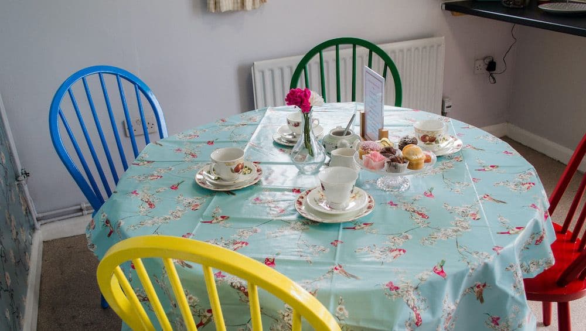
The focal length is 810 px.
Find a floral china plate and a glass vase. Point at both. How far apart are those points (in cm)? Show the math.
Floral china plate: at (330, 217), depth ≈ 173.0 cm
Glass vase: at (308, 149), depth ≈ 191.9 cm
Difference in the image plane ≈ 15.7 cm
Depth difference = 191.9 - 173.0 = 18.9 cm
Straight-line distance = sqrt(difference in the image plane^2 + depth difference^2) = sqrt(15.7^2 + 18.9^2) = 24.6 cm
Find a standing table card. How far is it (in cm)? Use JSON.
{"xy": [373, 103], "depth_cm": 198.3}
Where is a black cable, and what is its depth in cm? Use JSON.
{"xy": [507, 53], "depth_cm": 341.0}
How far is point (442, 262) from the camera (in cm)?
159.3
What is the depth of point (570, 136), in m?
3.228
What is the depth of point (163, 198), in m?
1.872
